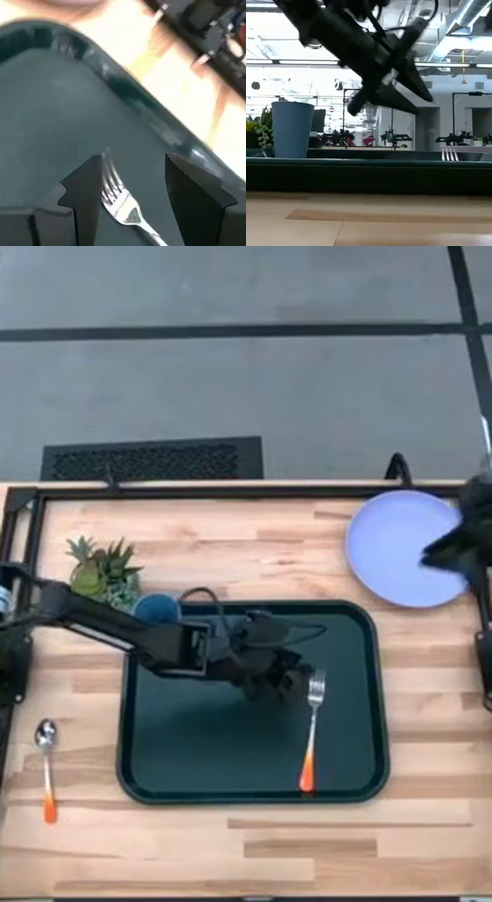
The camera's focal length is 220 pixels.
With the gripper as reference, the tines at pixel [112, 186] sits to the left.
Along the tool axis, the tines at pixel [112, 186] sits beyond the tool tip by 65 mm.
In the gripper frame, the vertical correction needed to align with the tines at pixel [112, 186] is 59 mm down.
